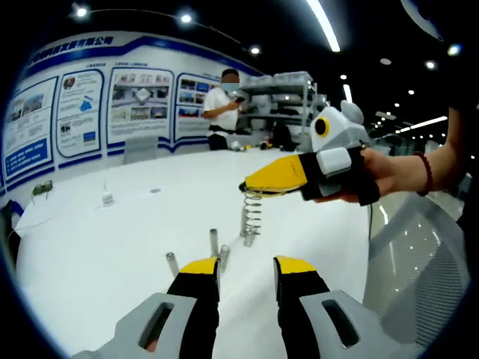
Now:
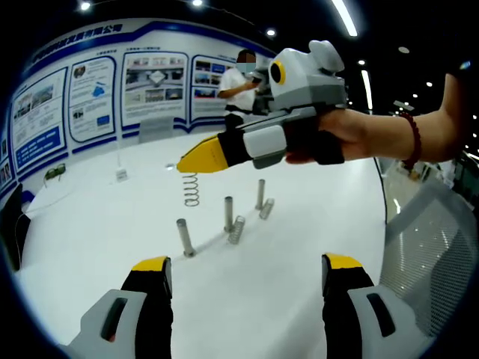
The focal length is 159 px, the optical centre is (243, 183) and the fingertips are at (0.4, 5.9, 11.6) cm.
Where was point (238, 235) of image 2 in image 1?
[224, 263]
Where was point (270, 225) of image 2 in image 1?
[255, 250]
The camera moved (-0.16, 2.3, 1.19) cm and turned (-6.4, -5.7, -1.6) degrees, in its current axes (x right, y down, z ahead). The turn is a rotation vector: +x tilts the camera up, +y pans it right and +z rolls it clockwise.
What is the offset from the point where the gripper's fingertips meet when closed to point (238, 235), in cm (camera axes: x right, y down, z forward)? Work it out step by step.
In image 1: (224, 263)
Lens distortion: small
Corrected for the turn = (224, 263) rotated by (6.4, 5.7, 1.6) degrees = (239, 241)
Parallax in y = 241 - 235 = 6 px, too small to triangulate
Estimated depth ≈ 22.6 cm
Right of the camera ≈ -0.7 cm
Down from the camera ≈ 7.8 cm
Offset = (right, down, depth) - fingertips = (-0.7, 7.8, 22.6) - (0.4, 5.9, 11.6) = (-1.1, 1.9, 11.0) cm
Between the fingers? no
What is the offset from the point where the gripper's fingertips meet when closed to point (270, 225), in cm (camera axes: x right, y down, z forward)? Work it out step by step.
In image 1: (255, 250)
Lens distortion: small
Corrected for the turn = (255, 250) rotated by (6.4, 5.7, 1.6) degrees = (269, 231)
Parallax in y = 231 - 225 = 6 px, too small to triangulate
Estimated depth ≈ 25.7 cm
Right of the camera ≈ 4.5 cm
Down from the camera ≈ 7.1 cm
Offset = (right, down, depth) - fingertips = (4.5, 7.1, 25.7) - (0.4, 5.9, 11.6) = (4.1, 1.2, 14.1) cm
Between the fingers? no
